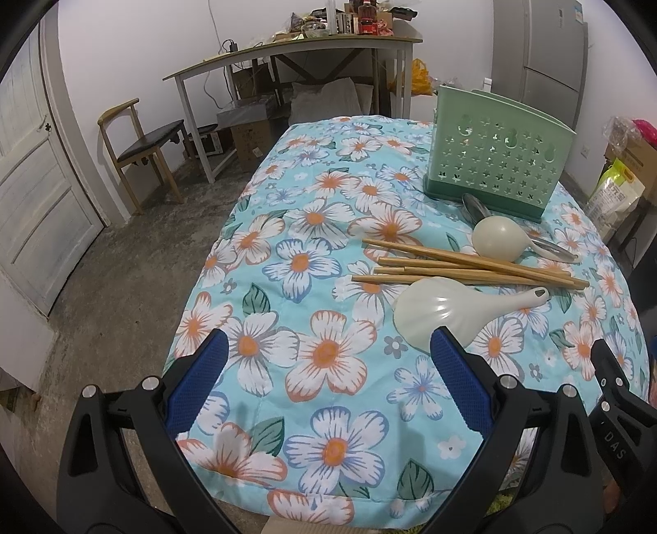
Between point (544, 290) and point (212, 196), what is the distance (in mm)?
1439

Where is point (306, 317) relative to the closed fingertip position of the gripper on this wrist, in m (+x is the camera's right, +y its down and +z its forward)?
(-0.018, 0.008, 0.061)

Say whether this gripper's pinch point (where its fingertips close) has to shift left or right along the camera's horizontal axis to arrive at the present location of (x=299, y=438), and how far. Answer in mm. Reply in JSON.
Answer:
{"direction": "left", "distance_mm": 19}

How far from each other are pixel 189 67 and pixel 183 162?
106.9 cm

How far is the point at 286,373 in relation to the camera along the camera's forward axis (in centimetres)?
16.3

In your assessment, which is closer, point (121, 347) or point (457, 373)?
point (457, 373)

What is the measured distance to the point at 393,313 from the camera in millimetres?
188

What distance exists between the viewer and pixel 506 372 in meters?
0.145

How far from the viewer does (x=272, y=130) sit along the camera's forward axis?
1.238m

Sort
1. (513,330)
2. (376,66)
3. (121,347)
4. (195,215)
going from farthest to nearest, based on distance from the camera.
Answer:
(376,66)
(195,215)
(121,347)
(513,330)

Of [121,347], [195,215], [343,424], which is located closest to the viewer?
[343,424]

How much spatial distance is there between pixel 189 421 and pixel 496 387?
104 millimetres

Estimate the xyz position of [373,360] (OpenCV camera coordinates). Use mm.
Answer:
(30, 69, 165)

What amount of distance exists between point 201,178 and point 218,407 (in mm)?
1643

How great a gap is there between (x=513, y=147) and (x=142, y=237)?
1.524 metres

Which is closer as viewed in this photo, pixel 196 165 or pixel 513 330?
pixel 513 330

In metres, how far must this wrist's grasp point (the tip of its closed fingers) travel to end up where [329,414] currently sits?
0.067

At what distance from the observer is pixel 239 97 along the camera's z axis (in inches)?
60.22

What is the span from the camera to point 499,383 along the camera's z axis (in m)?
0.061

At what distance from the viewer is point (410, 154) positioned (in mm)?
349

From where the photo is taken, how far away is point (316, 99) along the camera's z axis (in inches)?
49.39

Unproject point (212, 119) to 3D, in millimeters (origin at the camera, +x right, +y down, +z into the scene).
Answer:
(-1007, -1216, 1745)

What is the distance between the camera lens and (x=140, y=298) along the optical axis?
839 mm

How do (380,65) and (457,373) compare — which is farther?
(380,65)

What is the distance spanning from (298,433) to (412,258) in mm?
170

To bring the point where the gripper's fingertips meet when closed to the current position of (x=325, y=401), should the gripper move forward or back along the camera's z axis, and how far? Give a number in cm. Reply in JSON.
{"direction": "forward", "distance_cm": 2.0}

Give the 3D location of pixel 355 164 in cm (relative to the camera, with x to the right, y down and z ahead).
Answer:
(3.5, -13.3, 32.8)
